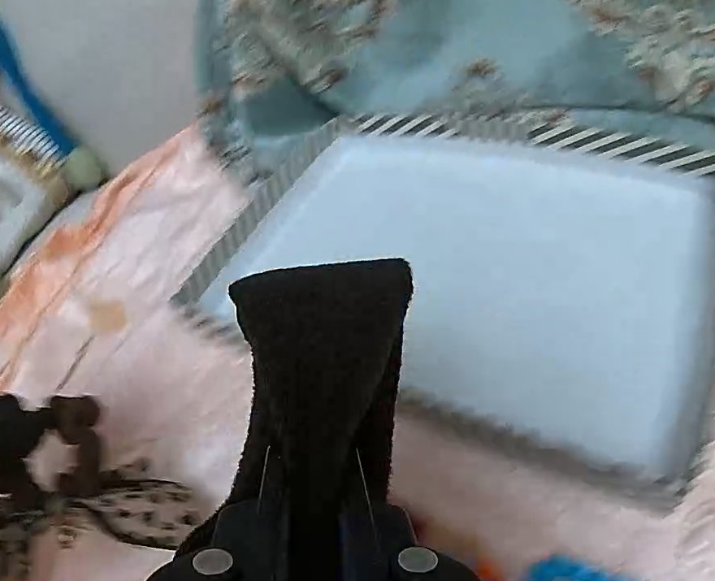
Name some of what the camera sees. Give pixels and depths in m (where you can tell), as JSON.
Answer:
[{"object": "white tray", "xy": [540, 288], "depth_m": 0.283}, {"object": "black velvet band", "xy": [321, 362]}]

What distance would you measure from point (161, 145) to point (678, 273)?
0.615 m

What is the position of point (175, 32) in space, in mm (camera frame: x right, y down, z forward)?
(-217, -330, 539)

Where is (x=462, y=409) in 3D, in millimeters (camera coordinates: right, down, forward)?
(55, 60, 248)

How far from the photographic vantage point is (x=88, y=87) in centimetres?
65.0

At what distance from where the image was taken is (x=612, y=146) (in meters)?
0.302

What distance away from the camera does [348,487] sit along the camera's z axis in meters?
0.099

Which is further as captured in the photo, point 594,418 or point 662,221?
point 662,221

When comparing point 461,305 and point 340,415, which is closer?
point 340,415

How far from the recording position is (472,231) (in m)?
0.331

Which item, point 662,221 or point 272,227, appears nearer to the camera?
point 662,221

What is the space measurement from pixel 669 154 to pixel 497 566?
272 millimetres

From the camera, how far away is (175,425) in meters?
0.297

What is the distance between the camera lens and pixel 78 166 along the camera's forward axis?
0.729 m

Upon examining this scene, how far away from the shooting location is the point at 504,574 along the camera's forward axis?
18.4 centimetres

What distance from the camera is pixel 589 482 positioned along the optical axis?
0.185m

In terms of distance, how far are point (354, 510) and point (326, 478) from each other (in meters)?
0.011

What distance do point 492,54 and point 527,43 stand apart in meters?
0.032
